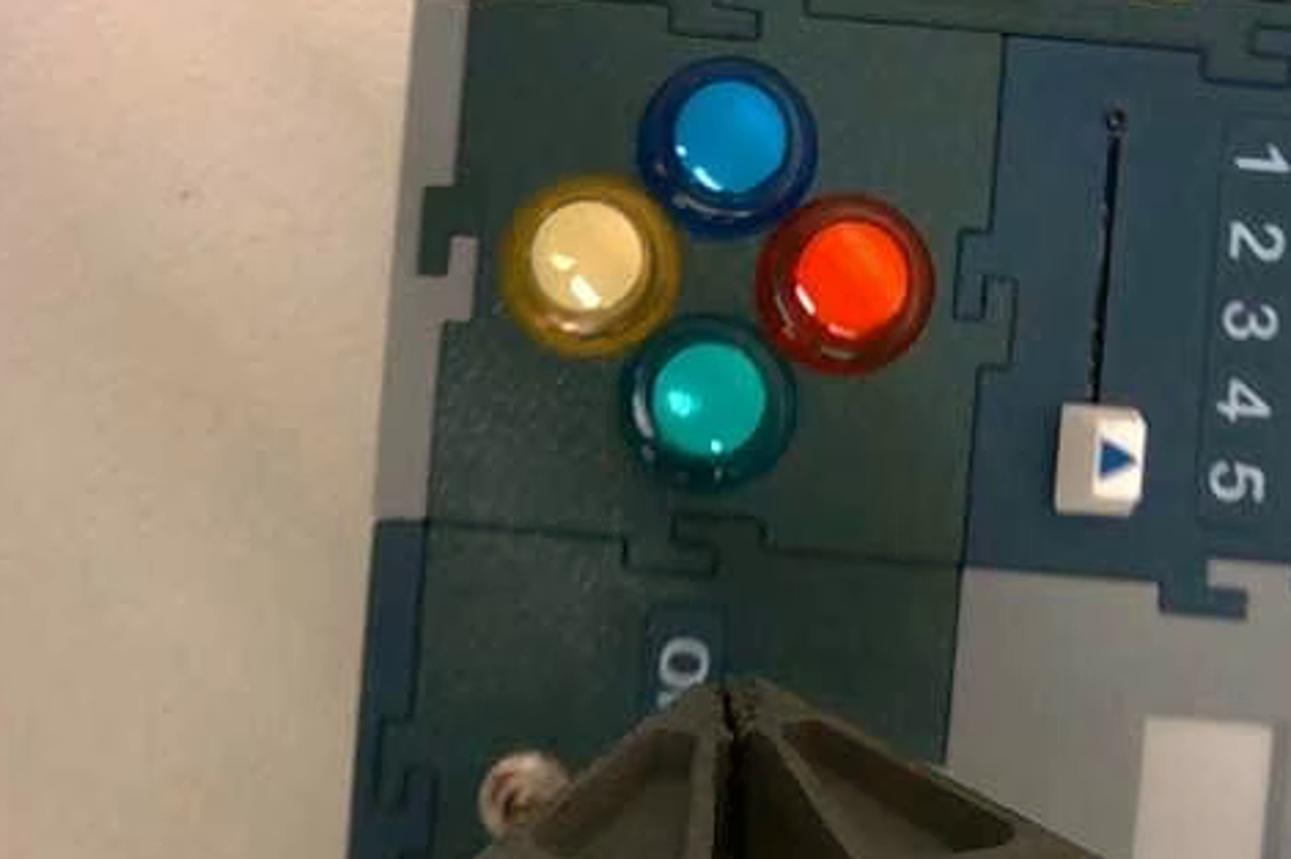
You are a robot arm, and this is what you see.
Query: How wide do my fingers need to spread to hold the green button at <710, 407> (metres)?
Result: about 0.030 m
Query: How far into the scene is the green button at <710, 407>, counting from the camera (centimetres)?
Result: about 20.8 cm
